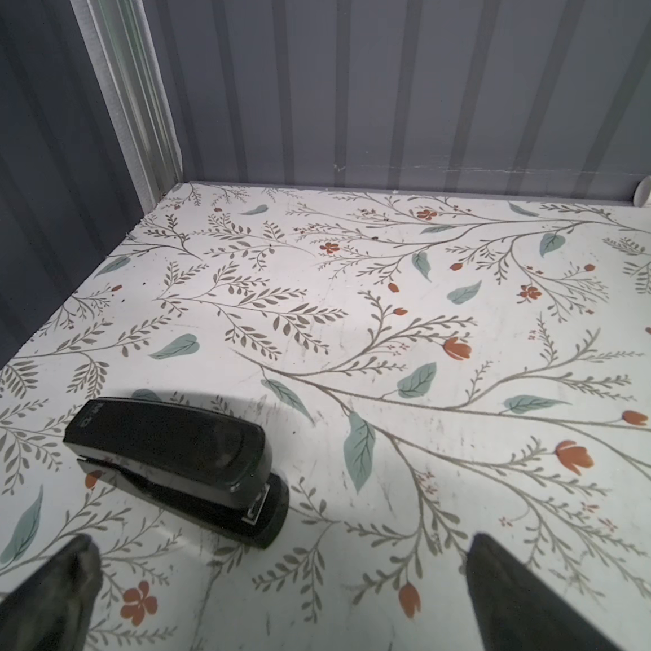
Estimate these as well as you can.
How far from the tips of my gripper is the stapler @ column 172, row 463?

Roughly 6.7 cm.

